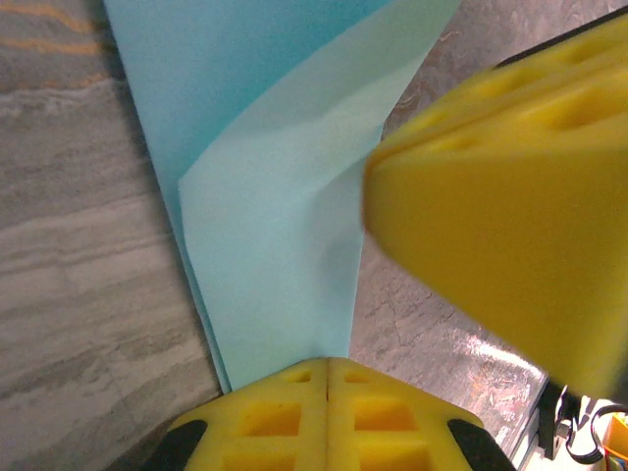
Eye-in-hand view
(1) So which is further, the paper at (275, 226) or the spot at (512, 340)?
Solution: the paper at (275, 226)
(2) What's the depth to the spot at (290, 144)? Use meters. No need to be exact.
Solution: 0.08 m
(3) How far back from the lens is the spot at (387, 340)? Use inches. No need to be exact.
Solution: 5 in
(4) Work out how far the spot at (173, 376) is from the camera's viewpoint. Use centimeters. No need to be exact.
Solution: 7 cm
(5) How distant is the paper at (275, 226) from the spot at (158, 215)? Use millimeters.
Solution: 23 mm
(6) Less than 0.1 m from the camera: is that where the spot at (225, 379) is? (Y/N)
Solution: Y
